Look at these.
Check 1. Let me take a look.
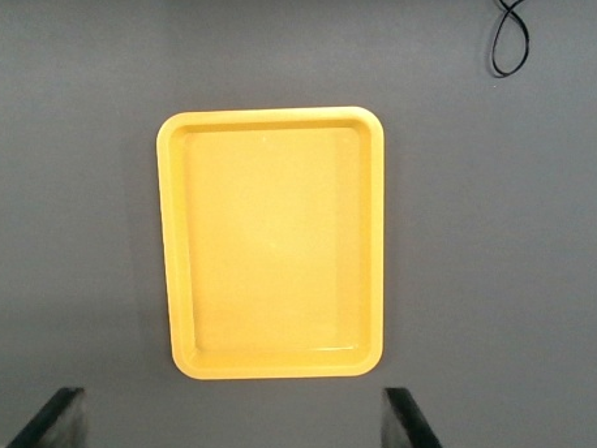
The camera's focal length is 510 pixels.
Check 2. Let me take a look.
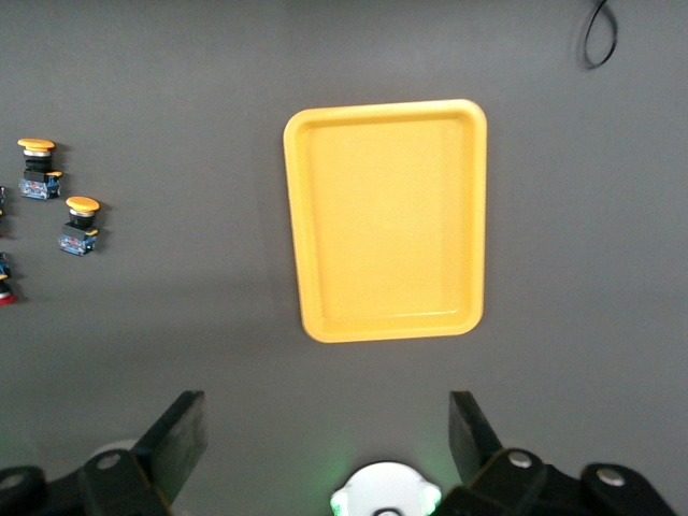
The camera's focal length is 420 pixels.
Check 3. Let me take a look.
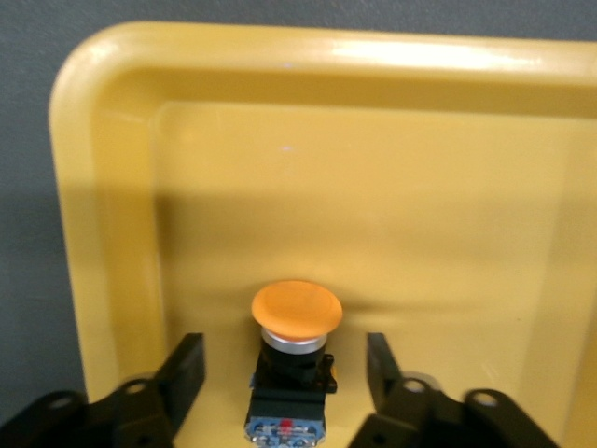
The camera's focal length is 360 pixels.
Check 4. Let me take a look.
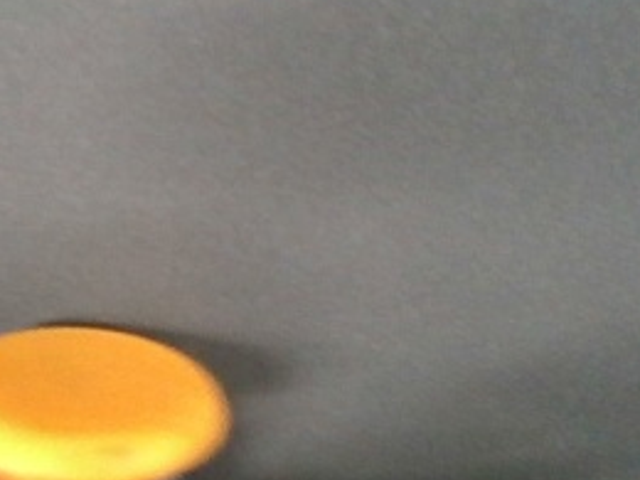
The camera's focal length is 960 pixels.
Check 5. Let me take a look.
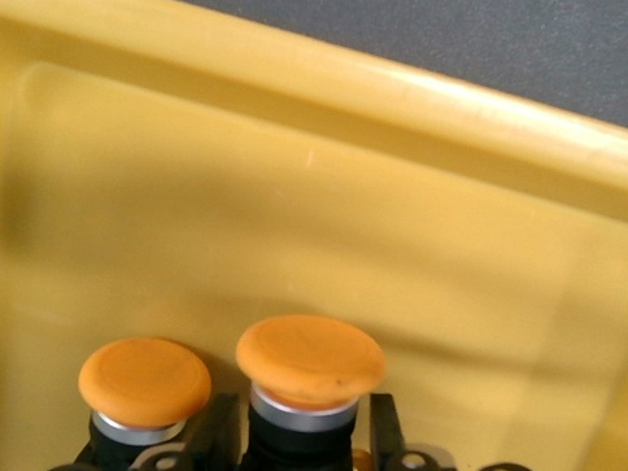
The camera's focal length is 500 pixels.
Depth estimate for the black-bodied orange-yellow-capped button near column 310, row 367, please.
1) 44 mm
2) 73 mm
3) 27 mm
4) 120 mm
4
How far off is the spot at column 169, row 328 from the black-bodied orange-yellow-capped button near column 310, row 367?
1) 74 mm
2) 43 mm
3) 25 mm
1
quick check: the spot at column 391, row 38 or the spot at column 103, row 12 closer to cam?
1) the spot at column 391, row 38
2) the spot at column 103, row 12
2
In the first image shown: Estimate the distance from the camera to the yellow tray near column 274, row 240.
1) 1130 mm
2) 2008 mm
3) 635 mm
3
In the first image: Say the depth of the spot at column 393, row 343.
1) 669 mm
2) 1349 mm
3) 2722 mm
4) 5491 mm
1
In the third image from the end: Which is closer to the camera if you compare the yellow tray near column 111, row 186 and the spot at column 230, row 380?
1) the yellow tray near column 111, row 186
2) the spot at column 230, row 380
1
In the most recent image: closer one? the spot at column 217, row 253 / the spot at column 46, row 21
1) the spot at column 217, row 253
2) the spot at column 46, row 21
2
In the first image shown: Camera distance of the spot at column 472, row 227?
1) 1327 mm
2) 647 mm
2
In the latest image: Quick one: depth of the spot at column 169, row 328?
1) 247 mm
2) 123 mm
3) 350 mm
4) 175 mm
4
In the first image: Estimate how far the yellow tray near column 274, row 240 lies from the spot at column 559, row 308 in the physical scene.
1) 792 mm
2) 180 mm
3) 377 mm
3
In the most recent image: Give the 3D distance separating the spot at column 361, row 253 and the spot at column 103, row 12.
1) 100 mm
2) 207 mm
1
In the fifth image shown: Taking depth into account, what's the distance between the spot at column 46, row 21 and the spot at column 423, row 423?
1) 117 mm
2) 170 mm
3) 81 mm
2
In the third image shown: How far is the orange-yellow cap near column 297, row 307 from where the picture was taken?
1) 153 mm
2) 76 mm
1
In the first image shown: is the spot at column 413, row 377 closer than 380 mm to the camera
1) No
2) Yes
1
